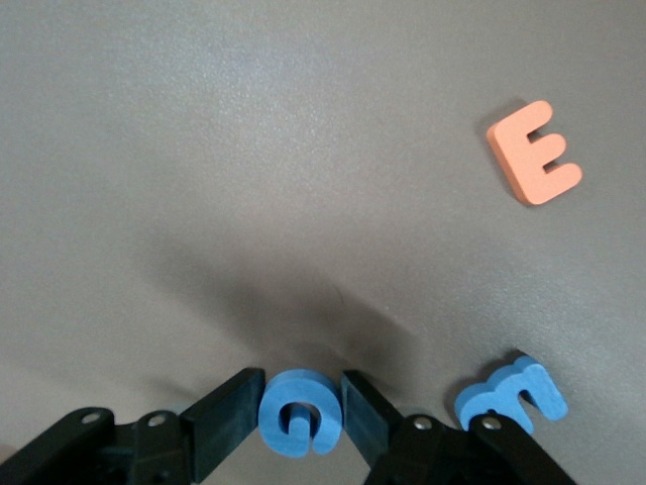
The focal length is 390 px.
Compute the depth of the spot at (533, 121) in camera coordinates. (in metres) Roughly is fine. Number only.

0.13

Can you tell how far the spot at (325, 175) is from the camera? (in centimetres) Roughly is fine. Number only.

14

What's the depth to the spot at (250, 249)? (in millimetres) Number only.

143

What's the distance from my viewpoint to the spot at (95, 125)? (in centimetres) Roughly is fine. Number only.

14

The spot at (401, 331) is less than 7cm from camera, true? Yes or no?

no

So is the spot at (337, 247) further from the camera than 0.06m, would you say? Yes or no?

yes

